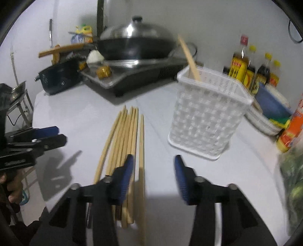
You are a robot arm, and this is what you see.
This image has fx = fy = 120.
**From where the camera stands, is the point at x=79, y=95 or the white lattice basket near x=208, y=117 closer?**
white lattice basket near x=208, y=117

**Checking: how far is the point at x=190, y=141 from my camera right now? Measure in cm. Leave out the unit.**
17.1

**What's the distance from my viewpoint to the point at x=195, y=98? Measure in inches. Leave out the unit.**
5.0

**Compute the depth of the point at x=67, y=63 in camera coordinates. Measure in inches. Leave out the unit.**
13.0

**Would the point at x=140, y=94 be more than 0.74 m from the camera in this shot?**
nope

